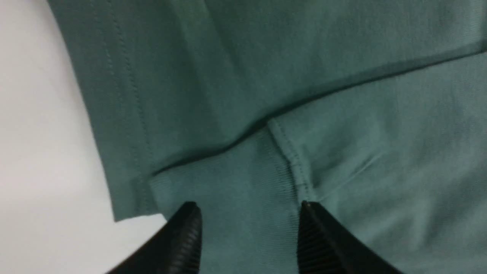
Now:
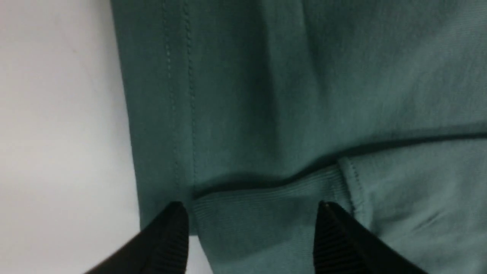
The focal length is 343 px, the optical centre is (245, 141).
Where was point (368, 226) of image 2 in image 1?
[307, 176]
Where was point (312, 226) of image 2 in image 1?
[260, 186]
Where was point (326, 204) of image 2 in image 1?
on the gripper
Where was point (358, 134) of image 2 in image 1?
[279, 95]
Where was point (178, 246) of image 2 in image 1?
on the gripper
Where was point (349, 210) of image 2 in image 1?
[285, 164]
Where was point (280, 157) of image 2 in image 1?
[218, 127]
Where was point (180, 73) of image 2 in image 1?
[119, 69]
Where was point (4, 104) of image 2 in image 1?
out of view
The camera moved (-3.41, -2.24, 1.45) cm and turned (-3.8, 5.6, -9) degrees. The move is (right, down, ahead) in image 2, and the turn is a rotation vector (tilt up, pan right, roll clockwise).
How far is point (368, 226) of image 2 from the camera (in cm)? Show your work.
Match in image 1: (307, 176)
Lens distortion: small
Corrected for the turn = (307, 176) rotated by (3.8, -5.6, 9) degrees = (268, 159)
Parallax in x = 268 − 368 = -100 px
Pixels from centre = 268 − 245 = 23 px
Depth = (focal length × move right − pixels from centre × move ahead) / parallax = (343 × (-3.41) − 23 × 1.45) / (-100) = (-1169.63 − 33.35) / (-100) = -1202.98 / (-100) = 12.0 cm
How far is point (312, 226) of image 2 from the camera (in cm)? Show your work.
Match in image 1: (260, 186)
Lens distortion: small
Corrected for the turn = (260, 186) rotated by (3.8, -5.6, 9) degrees = (221, 162)
Parallax in x = 221 − 312 = -91 px
Pixels from centre = 221 − 245 = -24 px
Depth = (focal length × move right − pixels from centre × move ahead) / parallax = (343 × (-3.41) − (-24) × 1.45) / (-91) = (-1169.63 − (-34.8)) / (-91) = -1134.83 / (-91) = 12.5 cm
